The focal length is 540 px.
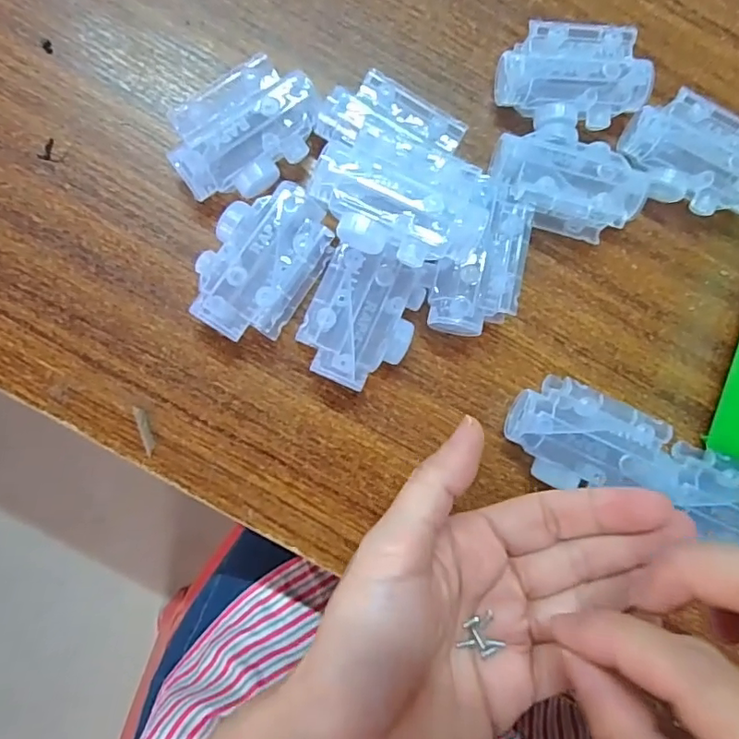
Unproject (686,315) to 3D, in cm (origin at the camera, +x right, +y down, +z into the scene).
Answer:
(15.9, -2.8, 26.6)

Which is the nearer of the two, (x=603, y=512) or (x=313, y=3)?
(x=603, y=512)

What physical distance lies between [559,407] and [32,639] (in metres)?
0.846

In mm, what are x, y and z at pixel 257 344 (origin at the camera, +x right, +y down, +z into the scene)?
(-50, -12, 243)

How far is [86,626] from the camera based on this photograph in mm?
815

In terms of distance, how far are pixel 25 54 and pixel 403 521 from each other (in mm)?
262

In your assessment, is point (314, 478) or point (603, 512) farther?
point (314, 478)

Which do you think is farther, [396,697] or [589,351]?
[589,351]

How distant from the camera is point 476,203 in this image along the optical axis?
0.762 ft

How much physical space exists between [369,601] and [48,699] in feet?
2.735

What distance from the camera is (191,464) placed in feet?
0.785

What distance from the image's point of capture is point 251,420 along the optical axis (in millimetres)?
242

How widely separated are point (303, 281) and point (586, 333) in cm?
14.0

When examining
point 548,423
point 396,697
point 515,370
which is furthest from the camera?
point 515,370

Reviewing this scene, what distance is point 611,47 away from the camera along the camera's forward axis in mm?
235

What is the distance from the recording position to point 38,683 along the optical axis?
77.8 cm

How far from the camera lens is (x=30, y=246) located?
0.233 meters

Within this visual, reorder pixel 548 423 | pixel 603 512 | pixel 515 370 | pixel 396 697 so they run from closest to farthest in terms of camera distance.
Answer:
pixel 396 697 < pixel 603 512 < pixel 548 423 < pixel 515 370

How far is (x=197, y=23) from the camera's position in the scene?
0.242 meters

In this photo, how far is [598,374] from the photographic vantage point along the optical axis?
0.261 m

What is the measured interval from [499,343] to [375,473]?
3.33 inches

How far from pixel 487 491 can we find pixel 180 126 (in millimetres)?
209

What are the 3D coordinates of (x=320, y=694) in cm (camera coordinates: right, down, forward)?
(-1.5, 10.1, 17.9)
